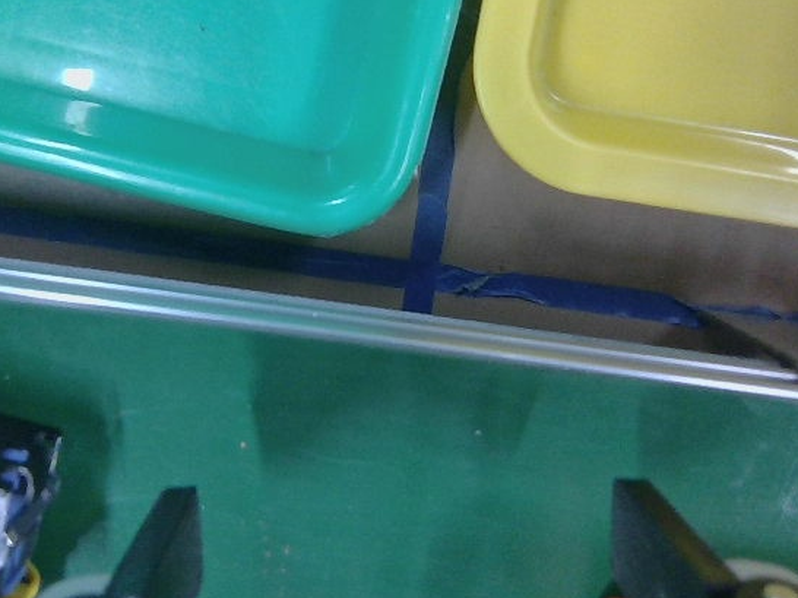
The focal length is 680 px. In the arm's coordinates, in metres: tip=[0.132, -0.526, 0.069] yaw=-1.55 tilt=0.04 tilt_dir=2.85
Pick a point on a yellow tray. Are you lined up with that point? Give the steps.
Yellow tray: pixel (645, 51)
Going straight down, the gripper lands at: (399, 485)
Offset right in the picture ≈ 0.079 m
Offset up in the picture ≈ 0.108 m
Picture right, in the arm's axes = (cos(yaw), sin(yaw)) = (cos(-1.55), sin(-1.55)) = (0.021, -1.000)
Picture up, in the arm's axes = (-sin(yaw), cos(yaw)) = (1.000, 0.021)
Move = offset right * picture right + offset up * picture up = 0.079 * (0.021, -1.000) + 0.108 * (1.000, 0.021) = (0.110, -0.077) m
New position = tip + move = (0.132, -0.526) + (0.110, -0.077) = (0.242, -0.603) m
Length of the move = sqrt(0.110^2 + (-0.077)^2) = 0.134 m
Lined up (within 0.02 m)? 0.134 >= 0.02, so no
